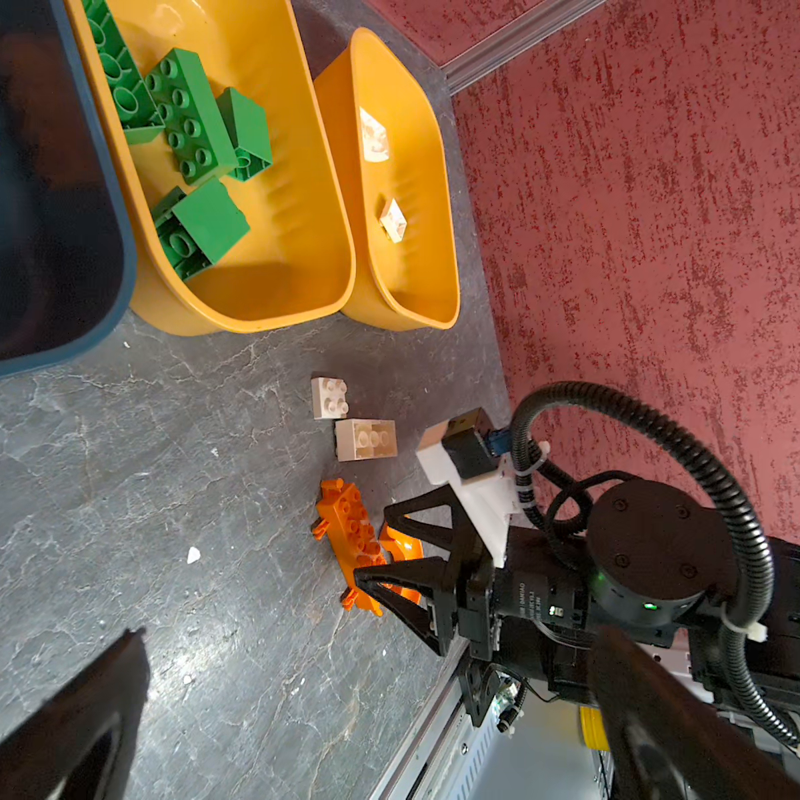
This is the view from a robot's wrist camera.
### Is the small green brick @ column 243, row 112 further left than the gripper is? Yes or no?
yes

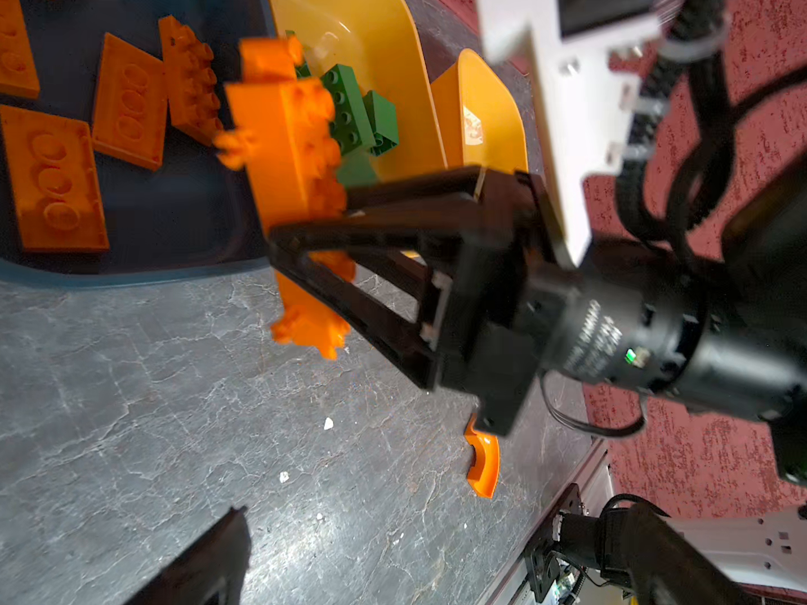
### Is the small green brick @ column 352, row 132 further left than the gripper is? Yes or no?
yes

